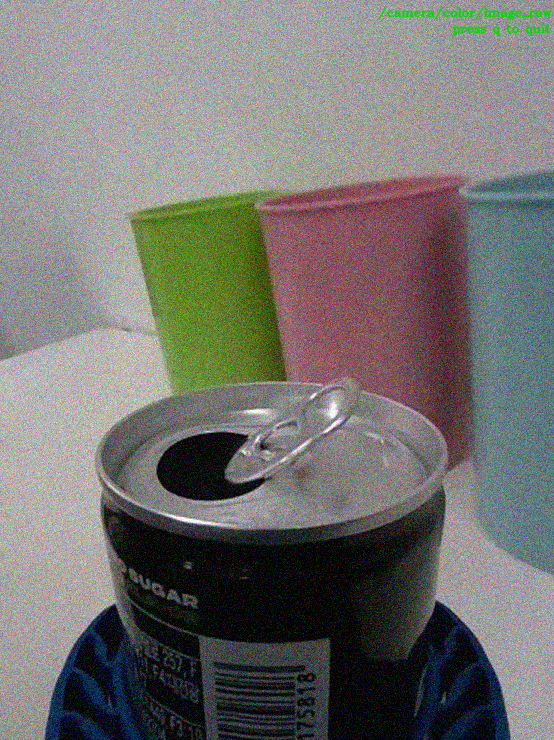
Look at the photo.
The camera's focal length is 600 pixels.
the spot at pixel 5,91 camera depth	40.6 inches
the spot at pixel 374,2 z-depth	21.5 inches
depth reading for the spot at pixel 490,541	15.7 inches
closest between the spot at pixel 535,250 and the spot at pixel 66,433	the spot at pixel 535,250
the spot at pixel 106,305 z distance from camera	41.8 inches
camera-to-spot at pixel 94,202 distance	38.1 inches
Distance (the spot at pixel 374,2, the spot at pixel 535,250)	14.5 inches
